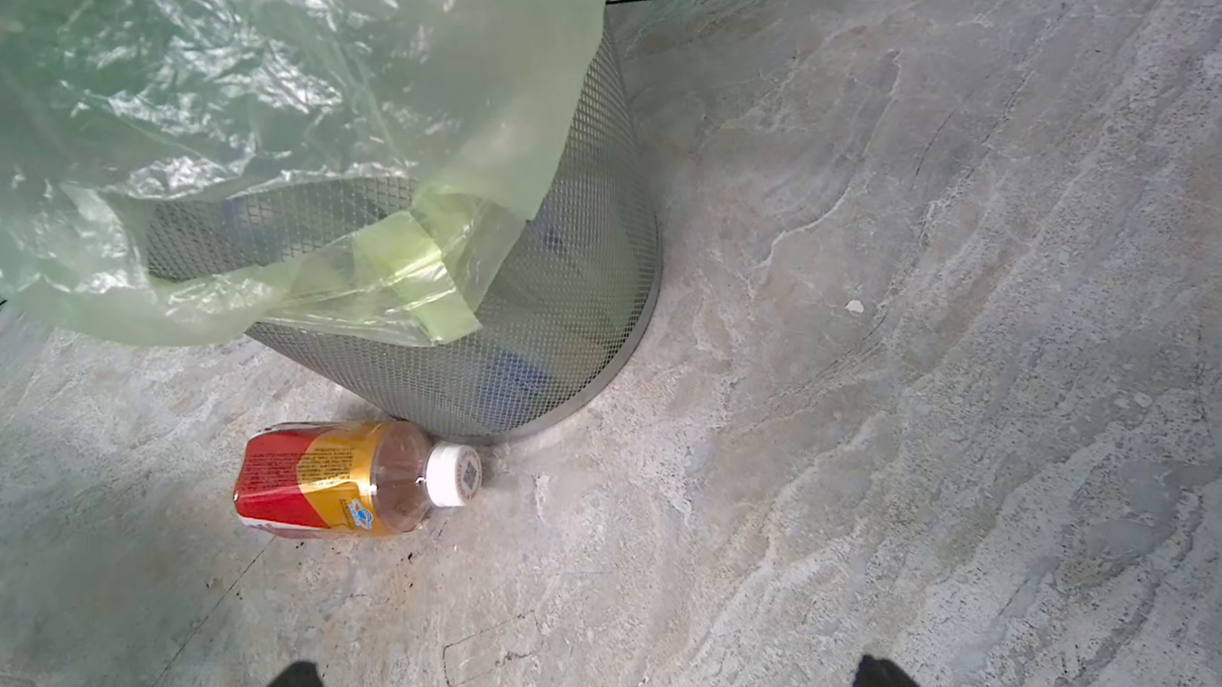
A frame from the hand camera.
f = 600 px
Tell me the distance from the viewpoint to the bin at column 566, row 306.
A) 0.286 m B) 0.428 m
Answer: A
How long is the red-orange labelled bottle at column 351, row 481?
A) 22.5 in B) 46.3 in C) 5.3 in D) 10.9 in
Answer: C
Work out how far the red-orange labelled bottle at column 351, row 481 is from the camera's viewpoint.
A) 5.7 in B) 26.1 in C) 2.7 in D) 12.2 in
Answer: D
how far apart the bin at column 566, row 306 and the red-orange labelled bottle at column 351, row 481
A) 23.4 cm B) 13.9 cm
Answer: B
